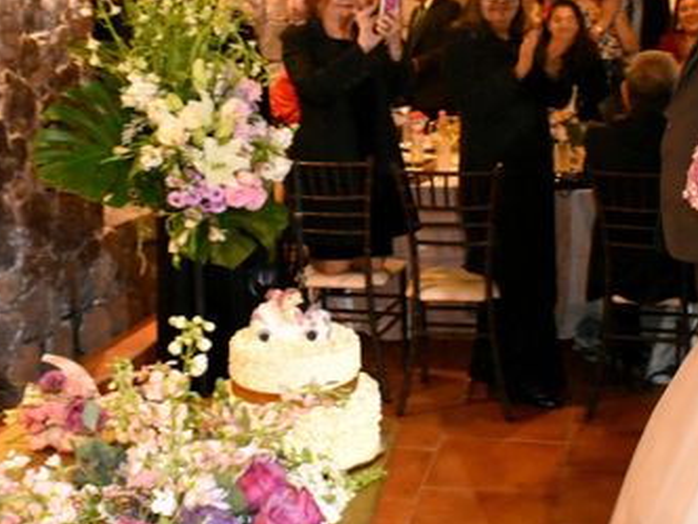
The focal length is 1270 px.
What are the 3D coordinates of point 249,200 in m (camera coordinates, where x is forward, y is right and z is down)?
(2.65, -0.21, -0.13)

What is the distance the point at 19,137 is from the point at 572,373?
2.39m

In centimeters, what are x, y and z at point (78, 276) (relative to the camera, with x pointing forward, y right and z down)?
(521, -109, 6)

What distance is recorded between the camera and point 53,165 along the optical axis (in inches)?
110

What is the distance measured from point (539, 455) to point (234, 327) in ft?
3.81

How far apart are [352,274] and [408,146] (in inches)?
44.5

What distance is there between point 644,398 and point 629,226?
2.66 ft

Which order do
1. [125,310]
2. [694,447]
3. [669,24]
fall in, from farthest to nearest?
1. [669,24]
2. [125,310]
3. [694,447]

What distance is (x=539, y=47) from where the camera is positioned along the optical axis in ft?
14.6

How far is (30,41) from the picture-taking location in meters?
4.70

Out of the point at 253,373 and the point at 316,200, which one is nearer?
the point at 253,373

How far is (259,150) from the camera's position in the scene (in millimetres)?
2700

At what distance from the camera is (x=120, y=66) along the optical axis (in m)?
2.60

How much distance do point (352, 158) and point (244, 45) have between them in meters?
2.03

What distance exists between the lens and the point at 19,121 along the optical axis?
4636 millimetres

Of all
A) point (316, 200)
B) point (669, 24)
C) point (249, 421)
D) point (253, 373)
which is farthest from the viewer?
point (669, 24)

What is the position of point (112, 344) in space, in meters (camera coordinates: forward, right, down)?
(5.56, -1.01, 0.35)

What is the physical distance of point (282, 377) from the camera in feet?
7.53

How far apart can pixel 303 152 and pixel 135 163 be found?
215cm

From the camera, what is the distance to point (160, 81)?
2.63 meters

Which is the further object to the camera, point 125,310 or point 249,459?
point 125,310

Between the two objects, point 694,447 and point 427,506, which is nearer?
point 694,447

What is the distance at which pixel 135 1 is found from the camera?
2775mm
